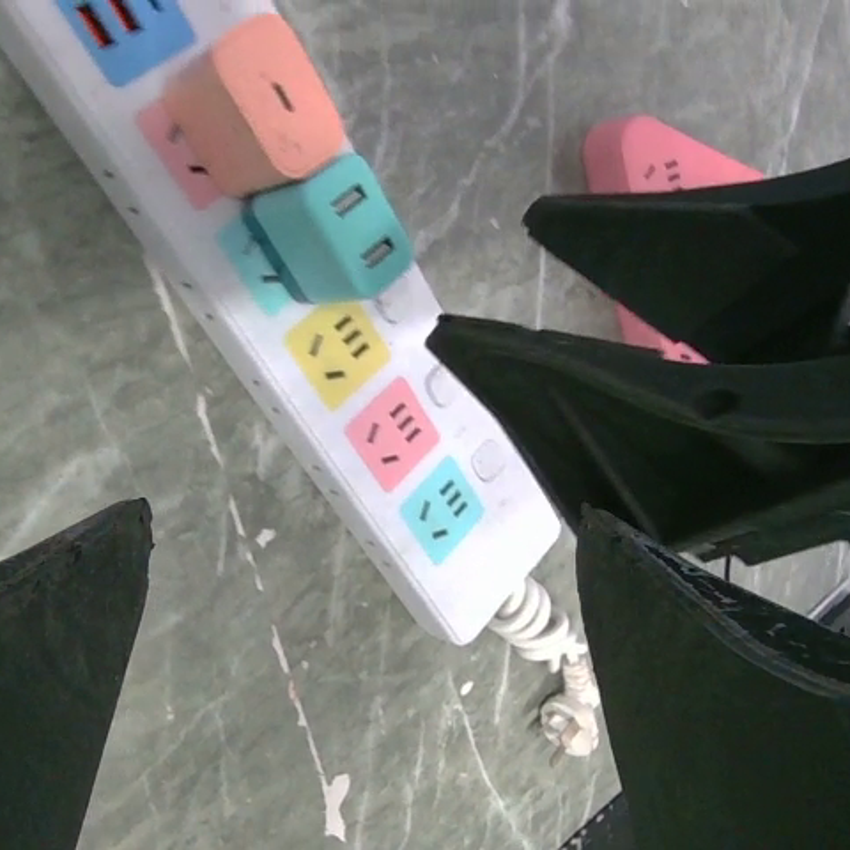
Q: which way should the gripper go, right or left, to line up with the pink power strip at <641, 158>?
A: Right.
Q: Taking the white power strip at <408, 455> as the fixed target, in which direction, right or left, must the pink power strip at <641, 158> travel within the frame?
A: Left.
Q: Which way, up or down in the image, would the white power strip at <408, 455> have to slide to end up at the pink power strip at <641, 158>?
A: Up.
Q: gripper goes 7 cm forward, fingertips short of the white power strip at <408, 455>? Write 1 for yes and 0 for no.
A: 1
